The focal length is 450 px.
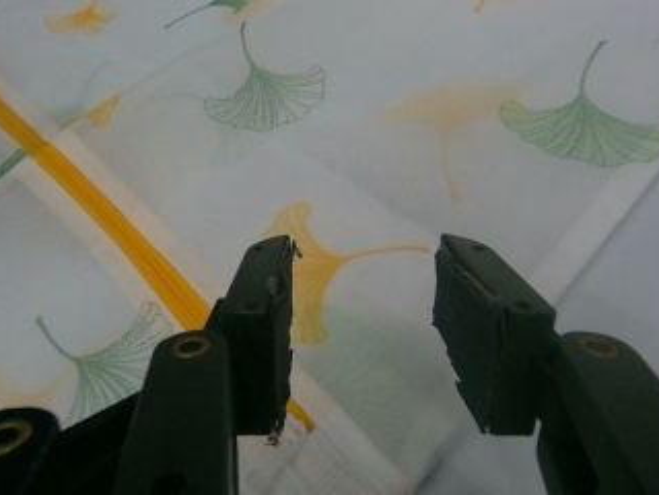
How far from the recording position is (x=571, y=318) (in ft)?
0.43

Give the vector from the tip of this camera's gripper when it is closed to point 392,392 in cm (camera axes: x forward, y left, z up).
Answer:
(1.8, -1.0, -3.6)

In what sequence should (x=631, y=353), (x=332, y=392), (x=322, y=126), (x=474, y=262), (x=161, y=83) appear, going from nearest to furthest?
1. (x=631, y=353)
2. (x=474, y=262)
3. (x=332, y=392)
4. (x=322, y=126)
5. (x=161, y=83)

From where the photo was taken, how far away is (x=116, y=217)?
18.5cm

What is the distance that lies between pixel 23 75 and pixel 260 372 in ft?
0.91

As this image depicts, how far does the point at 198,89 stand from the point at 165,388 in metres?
0.19

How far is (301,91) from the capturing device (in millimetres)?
199

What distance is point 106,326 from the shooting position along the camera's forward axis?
0.16 metres

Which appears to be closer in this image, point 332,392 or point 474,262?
point 474,262

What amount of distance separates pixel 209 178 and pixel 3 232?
98 mm

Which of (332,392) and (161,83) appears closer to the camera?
(332,392)

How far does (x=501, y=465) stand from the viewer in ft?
0.38

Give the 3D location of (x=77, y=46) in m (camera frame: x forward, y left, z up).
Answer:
(0.266, 0.151, 0.121)

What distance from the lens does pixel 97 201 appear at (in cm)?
19.2

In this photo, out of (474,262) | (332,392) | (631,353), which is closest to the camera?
(631,353)

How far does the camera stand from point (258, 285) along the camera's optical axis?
0.271ft

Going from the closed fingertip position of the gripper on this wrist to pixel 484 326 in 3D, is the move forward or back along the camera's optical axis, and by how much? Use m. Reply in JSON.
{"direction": "back", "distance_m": 0.036}

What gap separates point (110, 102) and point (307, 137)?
0.375 feet

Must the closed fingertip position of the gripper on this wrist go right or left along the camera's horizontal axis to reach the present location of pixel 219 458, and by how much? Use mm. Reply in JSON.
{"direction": "left", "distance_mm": 21}

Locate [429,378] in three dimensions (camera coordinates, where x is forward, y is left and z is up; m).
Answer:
(0.130, -0.029, -0.038)

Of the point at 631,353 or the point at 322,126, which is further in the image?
the point at 322,126

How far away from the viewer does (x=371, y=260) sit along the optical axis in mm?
153

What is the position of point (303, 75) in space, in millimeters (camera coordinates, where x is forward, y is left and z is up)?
(205, 12, 79)

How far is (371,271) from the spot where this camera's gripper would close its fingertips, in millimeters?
39

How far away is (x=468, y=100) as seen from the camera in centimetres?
17.8

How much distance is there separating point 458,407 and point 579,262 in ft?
0.19

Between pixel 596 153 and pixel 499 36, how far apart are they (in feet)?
0.24
